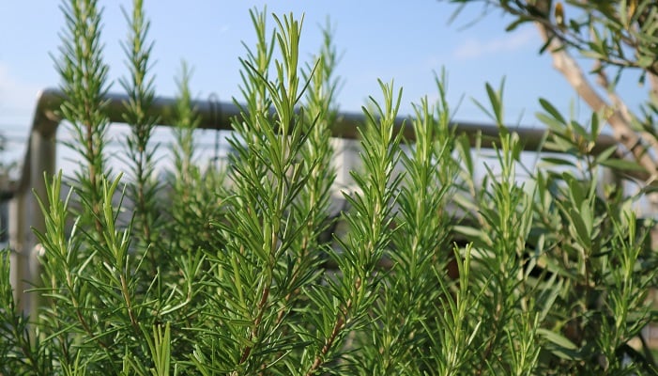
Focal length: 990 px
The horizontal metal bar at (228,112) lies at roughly 4.5 ft from the camera.
